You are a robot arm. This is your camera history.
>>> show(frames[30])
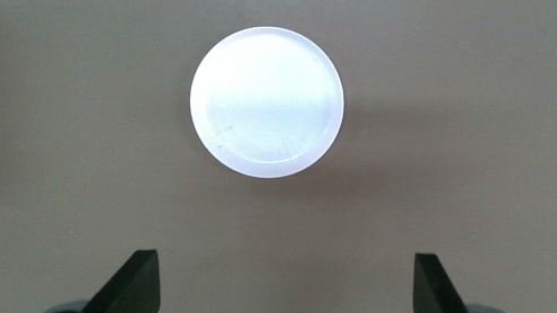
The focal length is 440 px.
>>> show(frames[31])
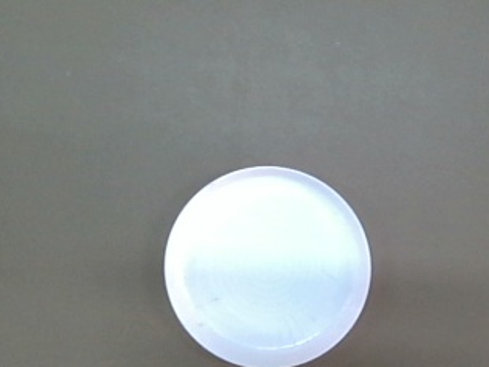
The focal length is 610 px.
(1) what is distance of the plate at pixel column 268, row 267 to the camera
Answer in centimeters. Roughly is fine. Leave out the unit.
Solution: 55
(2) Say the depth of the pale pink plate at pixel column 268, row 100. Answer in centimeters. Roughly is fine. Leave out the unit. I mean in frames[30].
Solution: 53
